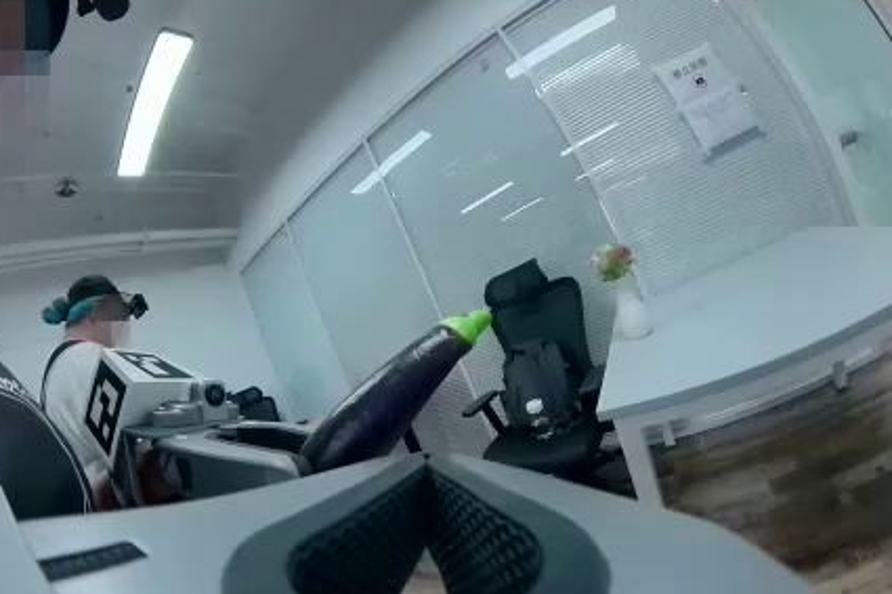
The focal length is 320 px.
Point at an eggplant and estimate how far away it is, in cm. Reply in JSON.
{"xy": [391, 383], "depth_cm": 17.6}
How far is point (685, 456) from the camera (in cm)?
128.2
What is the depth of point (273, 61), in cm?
230.3
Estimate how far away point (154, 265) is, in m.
2.711
